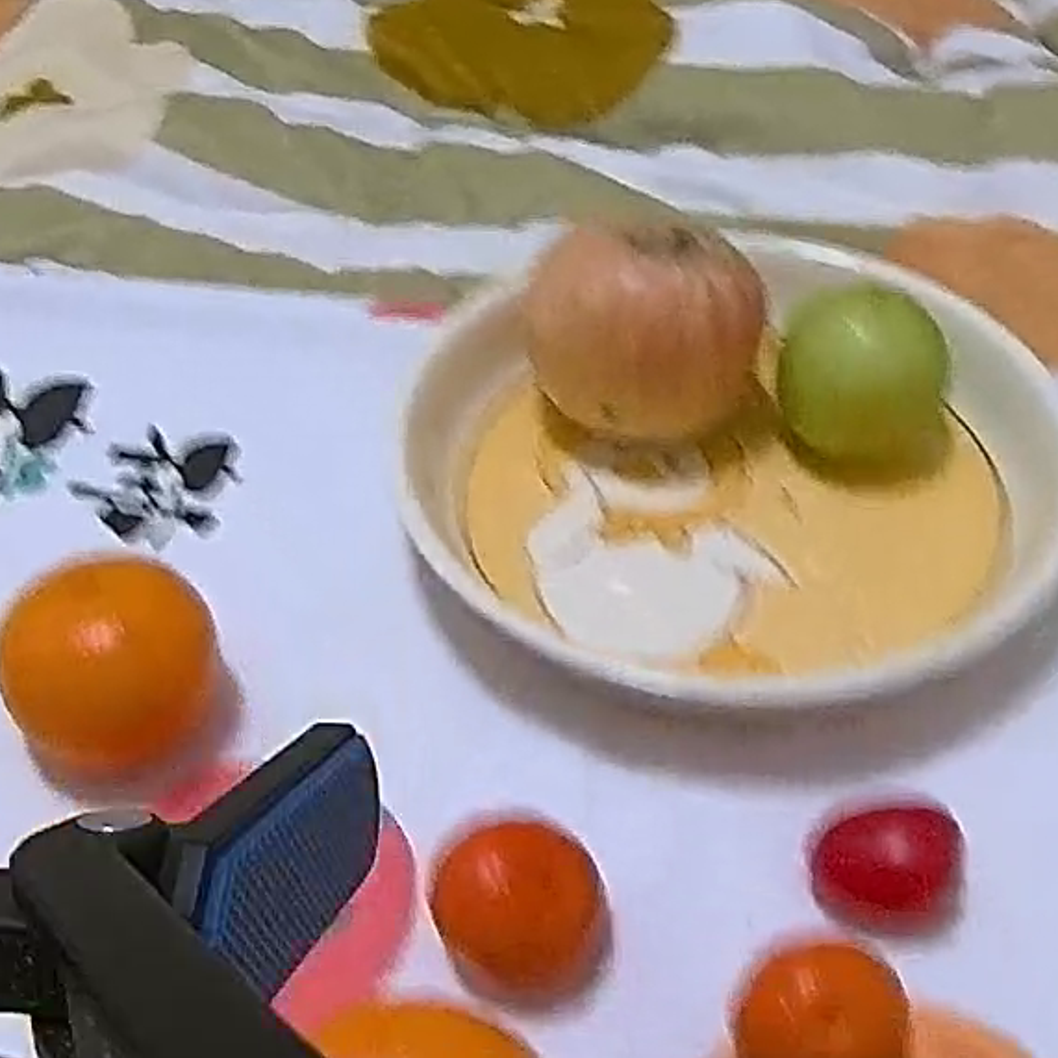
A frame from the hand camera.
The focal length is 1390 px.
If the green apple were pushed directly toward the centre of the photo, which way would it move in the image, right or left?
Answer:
left
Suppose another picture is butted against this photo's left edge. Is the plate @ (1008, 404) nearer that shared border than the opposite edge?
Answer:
no
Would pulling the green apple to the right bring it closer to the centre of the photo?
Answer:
no
